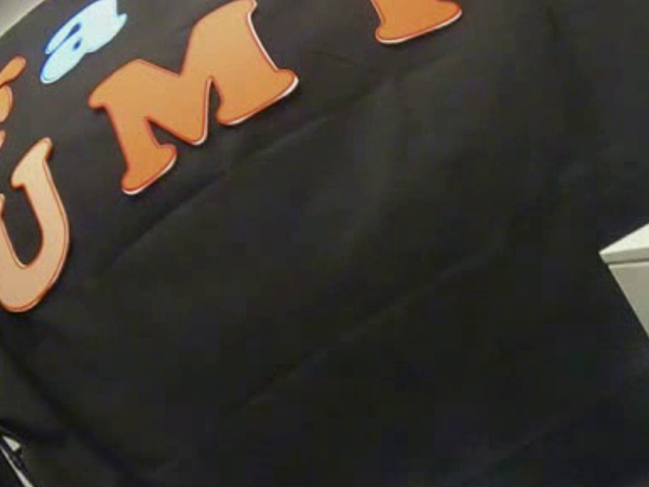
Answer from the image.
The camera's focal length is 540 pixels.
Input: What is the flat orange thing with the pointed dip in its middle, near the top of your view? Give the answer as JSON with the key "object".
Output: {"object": "letter M"}
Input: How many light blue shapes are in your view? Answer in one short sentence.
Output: There is one light blue shape in view.
Input: Estimate how far the black cloth wall at (395,263) lies from the surface at (390,5) in the physical scene.
Output: Best guess: 60.4 centimeters.
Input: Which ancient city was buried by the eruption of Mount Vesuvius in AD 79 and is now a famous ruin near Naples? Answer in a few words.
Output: Pompeii
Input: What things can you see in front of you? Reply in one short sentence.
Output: I can see a black sheet with orange letters and a light blue shape on it, and the corner of a white object.
